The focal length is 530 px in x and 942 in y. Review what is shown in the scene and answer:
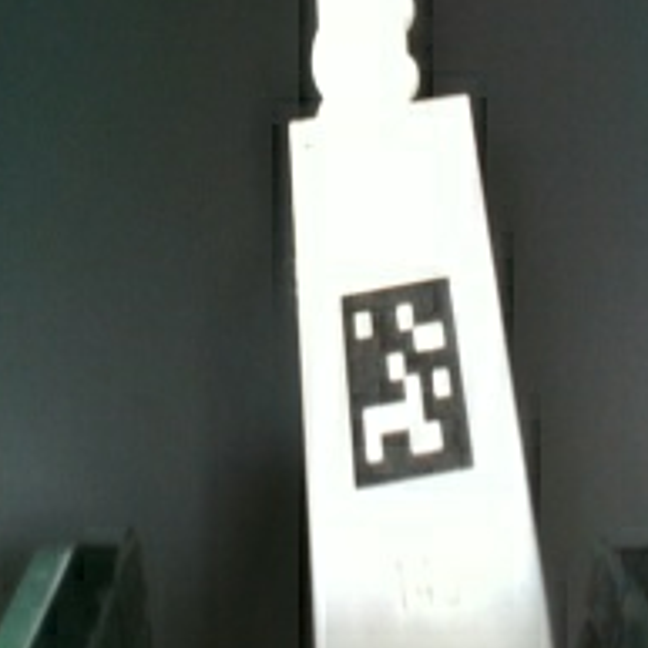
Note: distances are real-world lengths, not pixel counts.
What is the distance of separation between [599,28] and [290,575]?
0.119 metres

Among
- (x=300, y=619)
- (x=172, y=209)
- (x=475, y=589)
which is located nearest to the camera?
(x=475, y=589)

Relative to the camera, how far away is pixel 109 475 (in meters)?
0.122

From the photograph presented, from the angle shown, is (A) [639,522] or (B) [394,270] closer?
(B) [394,270]

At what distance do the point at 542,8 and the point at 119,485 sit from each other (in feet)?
0.434

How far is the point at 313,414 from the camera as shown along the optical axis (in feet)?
0.293

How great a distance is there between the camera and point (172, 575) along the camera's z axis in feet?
0.381

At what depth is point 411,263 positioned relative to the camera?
0.312 feet

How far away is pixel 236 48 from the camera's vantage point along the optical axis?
0.486 feet

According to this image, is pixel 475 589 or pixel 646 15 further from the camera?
pixel 646 15

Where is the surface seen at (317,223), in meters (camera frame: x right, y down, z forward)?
(-0.001, -0.011, 0.098)

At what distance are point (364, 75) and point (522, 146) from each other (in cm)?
5.1

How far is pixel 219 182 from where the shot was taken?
138 millimetres

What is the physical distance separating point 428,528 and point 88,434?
8.1 cm

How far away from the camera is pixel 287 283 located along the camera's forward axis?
132 mm

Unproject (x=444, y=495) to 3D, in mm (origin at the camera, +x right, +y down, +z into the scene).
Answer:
(19, 15, 85)

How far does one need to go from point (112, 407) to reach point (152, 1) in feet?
0.226

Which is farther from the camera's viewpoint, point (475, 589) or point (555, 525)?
point (555, 525)

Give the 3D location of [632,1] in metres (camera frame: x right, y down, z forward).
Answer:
(0.088, -0.052, 0.150)

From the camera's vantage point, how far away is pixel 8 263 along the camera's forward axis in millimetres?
134

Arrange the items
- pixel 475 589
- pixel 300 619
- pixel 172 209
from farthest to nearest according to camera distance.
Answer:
pixel 172 209 > pixel 300 619 > pixel 475 589

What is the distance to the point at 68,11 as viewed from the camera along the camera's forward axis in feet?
0.500
